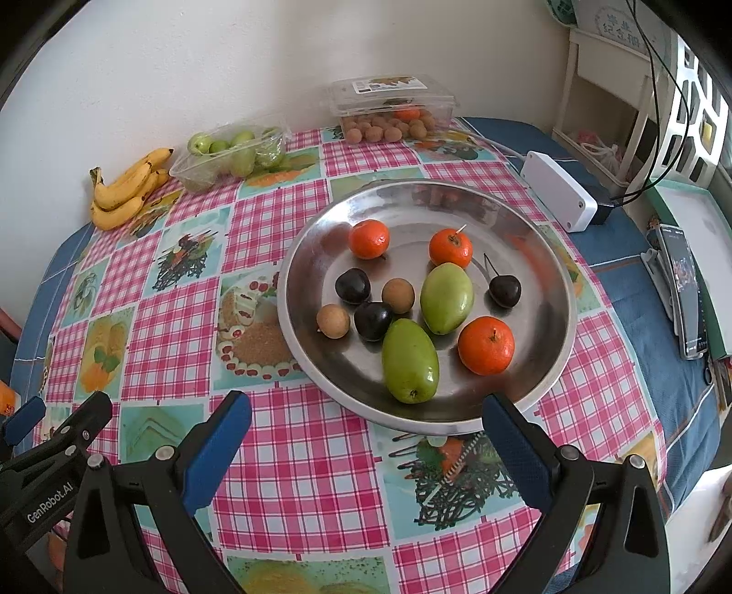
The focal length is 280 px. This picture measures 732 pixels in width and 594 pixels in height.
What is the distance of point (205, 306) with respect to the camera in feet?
0.792

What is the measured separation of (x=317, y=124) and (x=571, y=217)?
43.4cm

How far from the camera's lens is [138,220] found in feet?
1.159

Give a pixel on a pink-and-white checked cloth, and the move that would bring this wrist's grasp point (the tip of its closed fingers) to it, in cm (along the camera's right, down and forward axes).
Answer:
[293,457], offset (-5.0, 6.1, 4.0)

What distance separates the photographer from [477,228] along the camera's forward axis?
0.253 meters

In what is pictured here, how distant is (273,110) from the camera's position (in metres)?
0.384

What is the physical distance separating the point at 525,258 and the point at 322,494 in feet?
0.827

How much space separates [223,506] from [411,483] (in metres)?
0.136

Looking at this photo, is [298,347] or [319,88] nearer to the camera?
[298,347]

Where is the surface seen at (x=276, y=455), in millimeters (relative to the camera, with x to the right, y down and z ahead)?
(-61, 98, 170)

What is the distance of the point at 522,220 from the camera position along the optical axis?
22.1 cm

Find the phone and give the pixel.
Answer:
[686, 292]

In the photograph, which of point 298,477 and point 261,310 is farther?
point 261,310

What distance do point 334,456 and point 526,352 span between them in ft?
0.519

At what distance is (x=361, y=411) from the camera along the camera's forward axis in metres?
0.152

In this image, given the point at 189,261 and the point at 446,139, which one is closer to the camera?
the point at 189,261

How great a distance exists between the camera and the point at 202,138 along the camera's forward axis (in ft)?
1.100

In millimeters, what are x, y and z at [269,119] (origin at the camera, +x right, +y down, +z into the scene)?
(-168, -344, 389)

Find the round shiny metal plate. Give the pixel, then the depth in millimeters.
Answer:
[560, 329], 170 millimeters

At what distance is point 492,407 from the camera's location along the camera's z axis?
92mm
